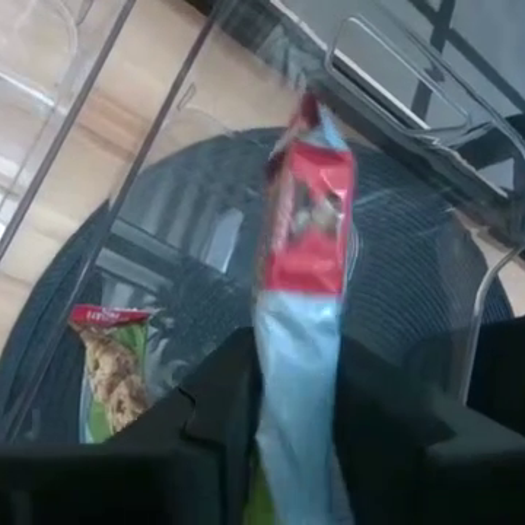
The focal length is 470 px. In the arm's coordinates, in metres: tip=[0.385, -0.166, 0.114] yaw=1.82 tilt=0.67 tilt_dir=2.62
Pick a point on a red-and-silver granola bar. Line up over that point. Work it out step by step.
Red-and-silver granola bar: pixel (304, 250)
Spot straight below the gripper: (143, 330)
Gap right in the image ≈ -0.013 m, after correcting for the viewing angle (in raw pixels, the point is right of the landing spot)
Gap up in the image ≈ 0.019 m
Image right, in the arm's axes = (cos(yaw), sin(yaw)) = (cos(1.82), sin(1.82)) = (-0.247, 0.969)
Image up, in the arm's axes = (-sin(yaw), cos(yaw)) = (-0.969, -0.247)
Move = gap right × image right + gap up × image up = -0.013 × (-0.247, 0.969) + 0.019 × (-0.969, -0.247) = (-0.015, -0.017) m
Goal = tip + move = (0.385, -0.166) + (-0.015, -0.017) = (0.370, -0.183) m
Length of the move = √((-0.015)² + (-0.017)²) = 0.023 m
Lined up before the move (within 0.02 m)? 0.023 ≥ 0.02, so no
